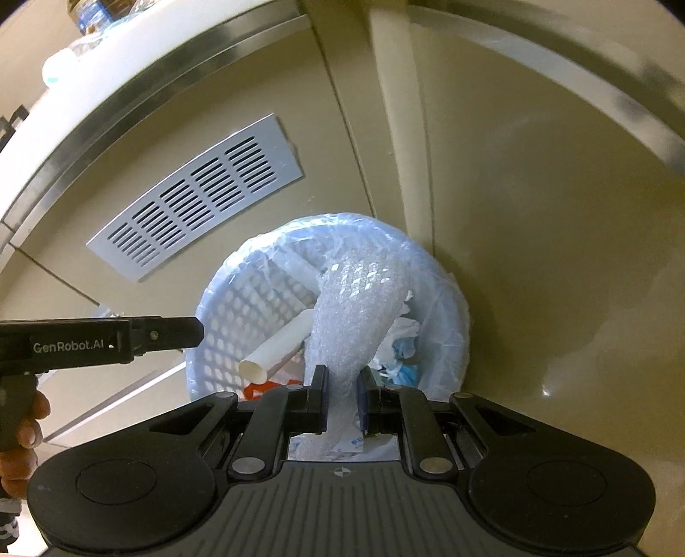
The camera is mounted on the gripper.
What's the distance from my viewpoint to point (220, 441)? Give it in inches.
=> about 2.8 in
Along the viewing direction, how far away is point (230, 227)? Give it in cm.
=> about 32.9 cm
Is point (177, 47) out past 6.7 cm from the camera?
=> yes
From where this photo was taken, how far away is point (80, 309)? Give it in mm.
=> about 304 mm
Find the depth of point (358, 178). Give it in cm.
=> about 34.6 cm
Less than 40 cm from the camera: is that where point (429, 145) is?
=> yes
